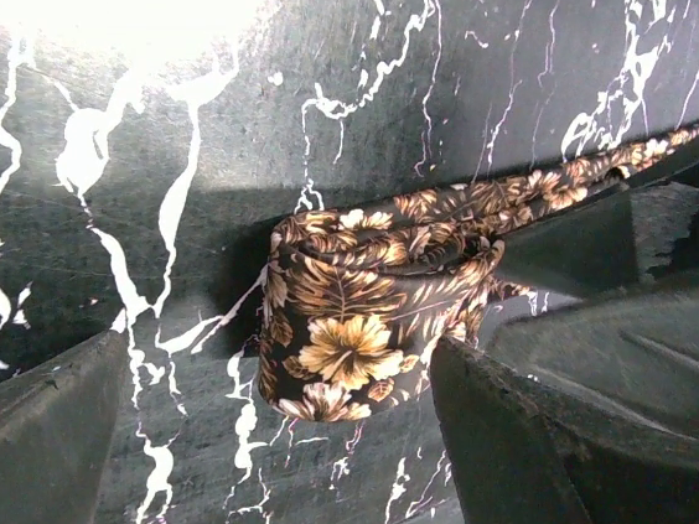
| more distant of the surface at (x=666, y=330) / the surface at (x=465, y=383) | the surface at (x=666, y=330) |
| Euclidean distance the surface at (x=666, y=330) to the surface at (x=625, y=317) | 1.0 centimetres |
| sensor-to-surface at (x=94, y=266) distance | 13.7 centimetres |
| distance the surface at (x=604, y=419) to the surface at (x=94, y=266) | 12.1 centimetres |
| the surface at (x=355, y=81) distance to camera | 17.1 centimetres |
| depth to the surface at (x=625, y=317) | 14.5 centimetres |
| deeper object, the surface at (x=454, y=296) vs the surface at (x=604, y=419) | the surface at (x=454, y=296) |
